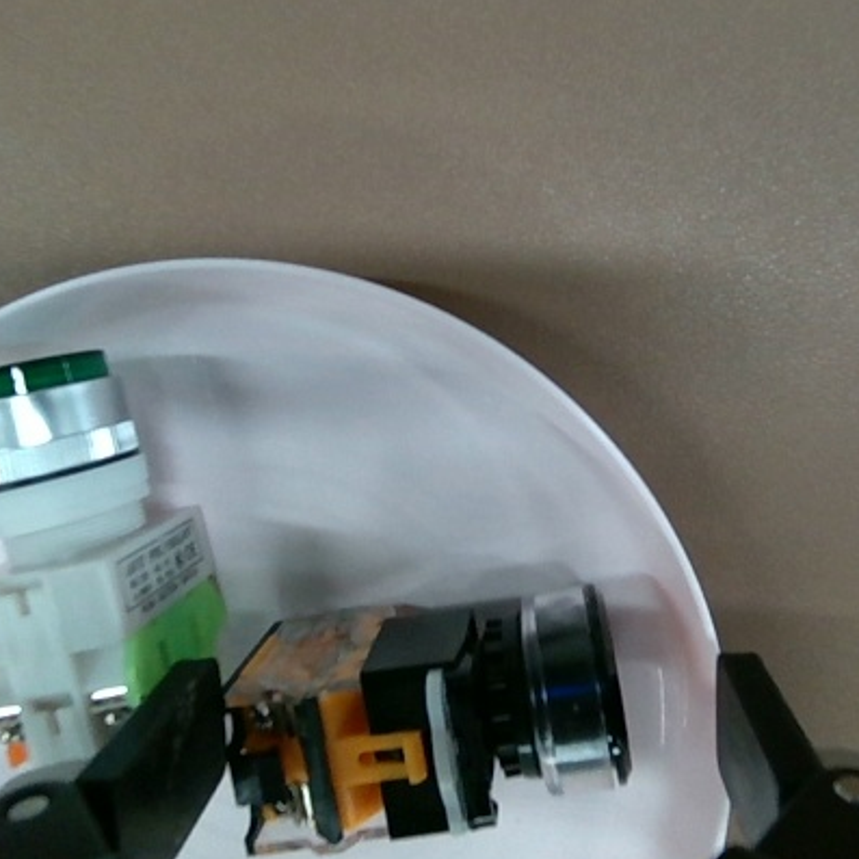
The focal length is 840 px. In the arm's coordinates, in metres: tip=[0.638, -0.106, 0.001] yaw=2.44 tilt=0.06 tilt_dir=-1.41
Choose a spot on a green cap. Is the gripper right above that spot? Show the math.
Green cap: at (37, 377)
Spot straight below the gripper: (469, 671)
Error right in the image ~ -0.071 m
Error up in the image ~ 0.061 m
Image right, in the arm's axes = (cos(yaw), sin(yaw)) = (cos(2.44), sin(2.44)) = (-0.764, 0.645)
Image up, in the arm's axes = (-sin(yaw), cos(yaw)) = (-0.645, -0.764)
Move = error right * image right + error up * image up = -0.071 * (-0.764, 0.645) + 0.061 * (-0.645, -0.764) = (0.015, -0.092) m
Goal = tip + move = (0.638, -0.106) + (0.015, -0.092) = (0.653, -0.198) m
Length of the move = sqrt(0.015**2 + (-0.092)**2) = 0.093 m
Lined up (within 0.02 m)? 0.093 >= 0.02, so no
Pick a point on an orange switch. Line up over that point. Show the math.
Orange switch: at (423, 721)
Spot straight below the gripper: (469, 671)
Error right in the image ~ -0.005 m
Error up in the image ~ 0.003 m
Image right, in the arm's axes = (cos(yaw), sin(yaw)) = (cos(2.44), sin(2.44)) = (-0.764, 0.645)
Image up, in the arm's axes = (-sin(yaw), cos(yaw)) = (-0.645, -0.764)
Move = error right * image right + error up * image up = -0.005 * (-0.764, 0.645) + 0.003 * (-0.645, -0.764) = (0.002, -0.006) m
Goal = tip + move = (0.638, -0.106) + (0.002, -0.006) = (0.640, -0.112) m
Length of the move = sqrt(0.002**2 + (-0.006)**2) = 0.006 m
Lined up to begin with (within 0.02 m)? 0.006 < 0.02, so yes
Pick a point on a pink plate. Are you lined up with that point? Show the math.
Pink plate: at (368, 388)
Spot straight below the gripper: (469, 671)
Error right in the image ~ -0.019 m
Error up in the image ~ 0.056 m
Image right, in the arm's axes = (cos(yaw), sin(yaw)) = (cos(2.44), sin(2.44)) = (-0.764, 0.645)
Image up, in the arm's axes = (-sin(yaw), cos(yaw)) = (-0.645, -0.764)
Move = error right * image right + error up * image up = -0.019 * (-0.764, 0.645) + 0.056 * (-0.645, -0.764) = (-0.022, -0.055) m
Goal = tip + move = (0.638, -0.106) + (-0.022, -0.055) = (0.616, -0.161) m
Length of the move = sqrt((-0.022)**2 + (-0.055)**2) = 0.059 m
Lined up (within 0.02 m)? 0.059 >= 0.02, so no
